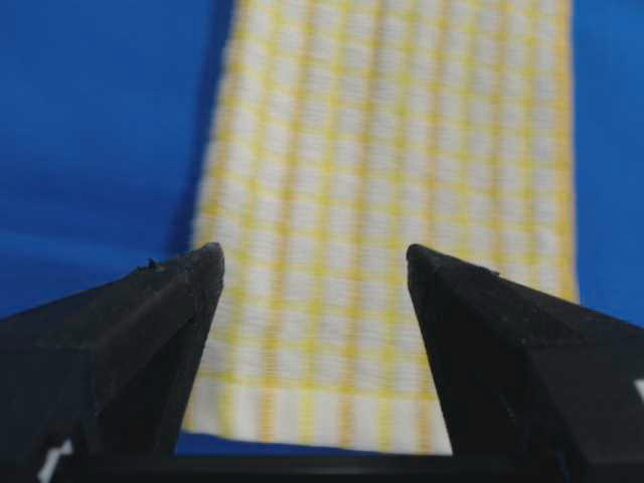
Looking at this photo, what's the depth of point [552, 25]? 27.8 cm
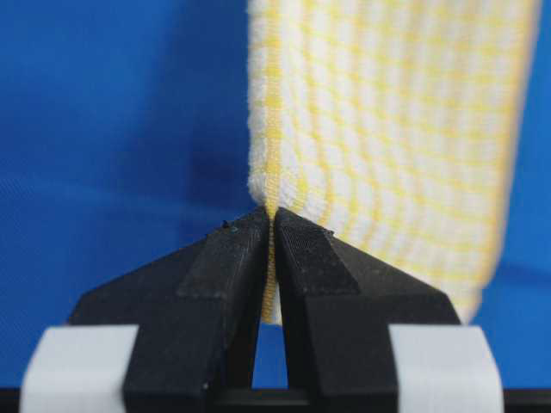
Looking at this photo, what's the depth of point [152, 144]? 23.9 cm
